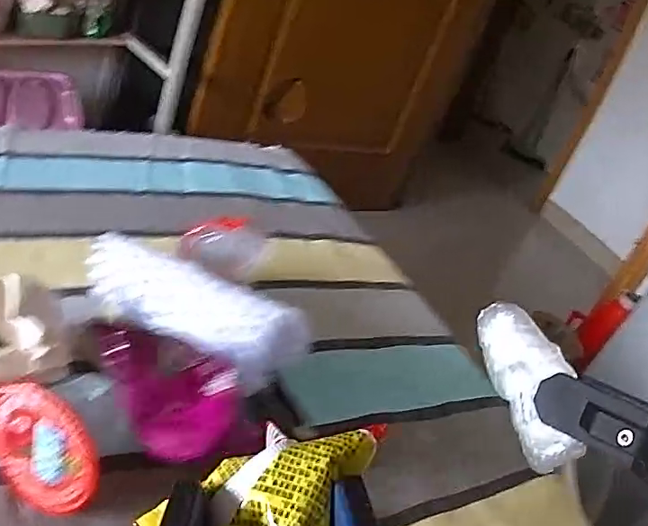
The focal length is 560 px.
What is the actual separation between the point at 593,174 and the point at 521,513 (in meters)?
2.489

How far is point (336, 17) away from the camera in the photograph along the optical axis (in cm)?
123.4

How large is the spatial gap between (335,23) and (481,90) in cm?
201.8

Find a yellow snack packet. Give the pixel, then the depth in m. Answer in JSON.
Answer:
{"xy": [283, 497], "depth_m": 0.108}

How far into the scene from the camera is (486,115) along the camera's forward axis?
3227mm

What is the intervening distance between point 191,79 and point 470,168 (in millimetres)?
1874

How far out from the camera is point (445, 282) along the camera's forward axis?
5.162ft

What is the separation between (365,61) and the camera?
1.374 meters

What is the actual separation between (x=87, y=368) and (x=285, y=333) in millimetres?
90

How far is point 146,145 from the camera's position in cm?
41.4

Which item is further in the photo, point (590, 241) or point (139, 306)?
point (590, 241)

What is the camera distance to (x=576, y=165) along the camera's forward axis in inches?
95.47

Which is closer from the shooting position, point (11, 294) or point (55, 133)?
point (11, 294)

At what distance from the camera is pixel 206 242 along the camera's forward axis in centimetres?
27.5

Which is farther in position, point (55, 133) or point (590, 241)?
point (590, 241)

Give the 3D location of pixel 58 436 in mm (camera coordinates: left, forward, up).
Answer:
(82, 151, -52)

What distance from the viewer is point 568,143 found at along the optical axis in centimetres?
245.0

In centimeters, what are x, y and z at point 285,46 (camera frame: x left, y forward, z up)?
(7.7, 121.2, 50.4)
